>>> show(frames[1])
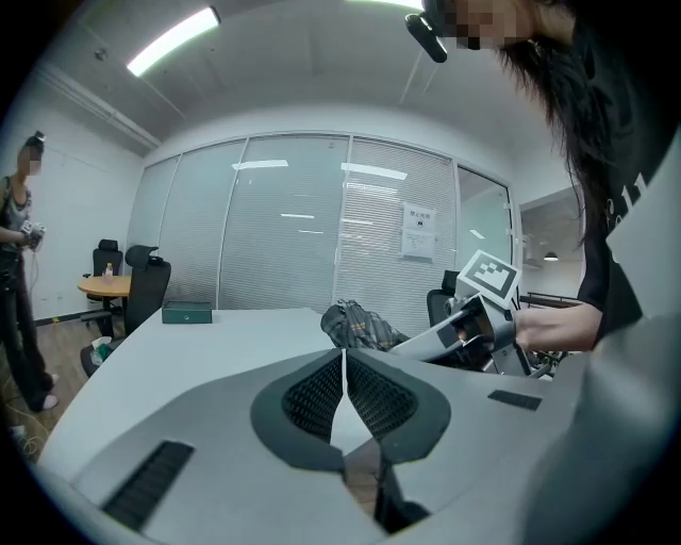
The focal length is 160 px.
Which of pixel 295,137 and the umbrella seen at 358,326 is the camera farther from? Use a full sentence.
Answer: Between pixel 295,137 and the umbrella seen at 358,326, the more distant from the lens is pixel 295,137.
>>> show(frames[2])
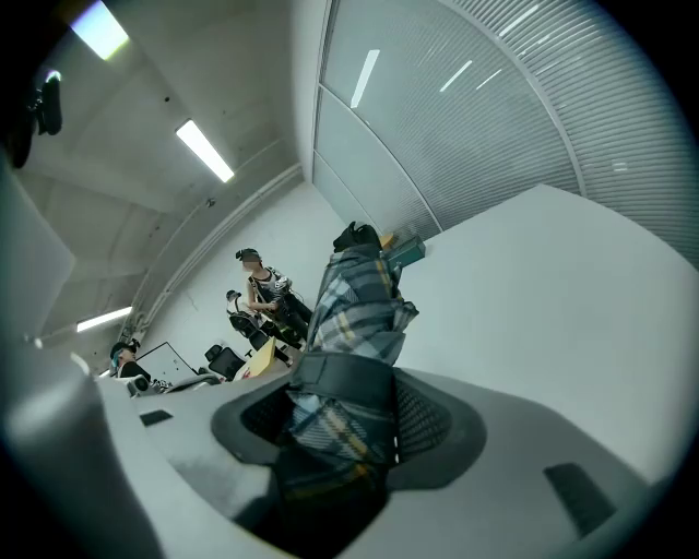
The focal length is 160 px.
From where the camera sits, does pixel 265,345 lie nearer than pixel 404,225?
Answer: yes
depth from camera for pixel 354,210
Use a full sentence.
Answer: Looking through the camera, pixel 354,210 is about 7.9 ft away.
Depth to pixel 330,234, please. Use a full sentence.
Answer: The depth of pixel 330,234 is 10.3 ft.
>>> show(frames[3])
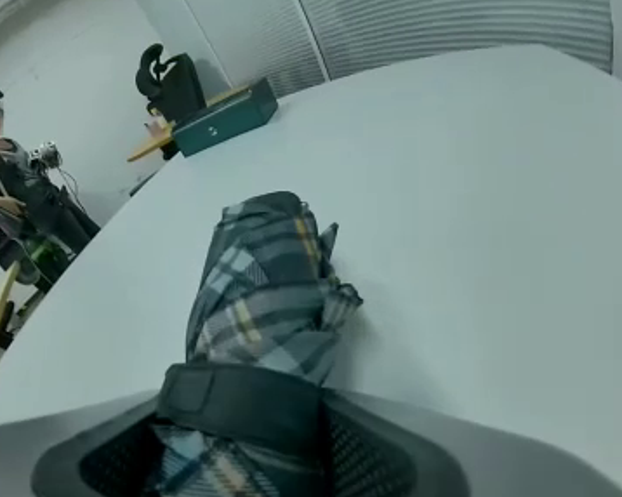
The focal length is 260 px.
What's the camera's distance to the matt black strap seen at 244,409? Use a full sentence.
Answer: Relative to the camera, the matt black strap seen at 244,409 sits at a depth of 0.2 ft.
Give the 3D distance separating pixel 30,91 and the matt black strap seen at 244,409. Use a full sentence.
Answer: The actual distance between pixel 30,91 and the matt black strap seen at 244,409 is close to 10.9 ft.
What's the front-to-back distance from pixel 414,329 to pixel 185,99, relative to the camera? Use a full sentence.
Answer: The difference in camera distance, pixel 185,99 minus pixel 414,329, is 2.1 ft.
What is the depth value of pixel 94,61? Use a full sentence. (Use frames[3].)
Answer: The distance between the lens and pixel 94,61 is 5.6 ft.
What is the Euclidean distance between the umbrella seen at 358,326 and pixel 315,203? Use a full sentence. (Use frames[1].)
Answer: The distance separating the umbrella seen at 358,326 and pixel 315,203 is roughly 4.3 ft.
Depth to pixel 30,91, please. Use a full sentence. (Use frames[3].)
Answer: From where the picture was taken, pixel 30,91 is about 4.6 ft away.
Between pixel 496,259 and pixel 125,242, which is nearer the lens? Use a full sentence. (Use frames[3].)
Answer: For pixel 125,242 versus pixel 496,259, closer to the camera is pixel 496,259.
